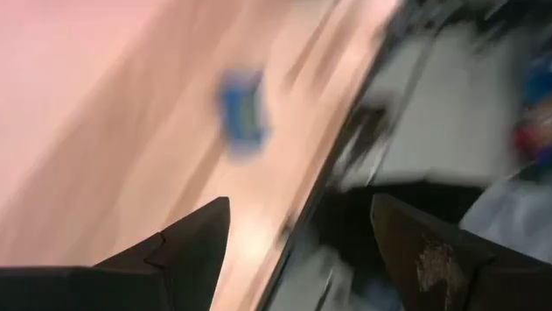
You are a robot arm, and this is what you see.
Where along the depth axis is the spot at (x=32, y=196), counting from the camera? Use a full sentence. The distance from the camera to the spot at (x=32, y=196) is 166 millimetres.
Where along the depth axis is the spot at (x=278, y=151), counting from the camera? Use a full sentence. The distance from the camera to the spot at (x=278, y=151) is 300 millimetres.
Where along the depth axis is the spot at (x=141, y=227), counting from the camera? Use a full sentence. The distance from the camera to the spot at (x=141, y=227) is 209 millimetres.
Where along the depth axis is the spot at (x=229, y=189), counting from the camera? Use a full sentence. The distance from the camera to the spot at (x=229, y=189) is 262 millimetres.
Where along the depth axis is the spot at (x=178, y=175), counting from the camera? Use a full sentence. The distance from the camera to the spot at (x=178, y=175) is 226 millimetres.
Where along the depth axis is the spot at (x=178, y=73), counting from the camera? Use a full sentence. The distance from the camera to the spot at (x=178, y=73) is 220 millimetres.
